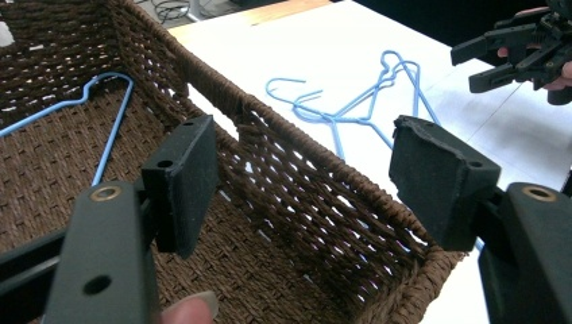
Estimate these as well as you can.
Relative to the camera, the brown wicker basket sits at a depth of 0.21 m.
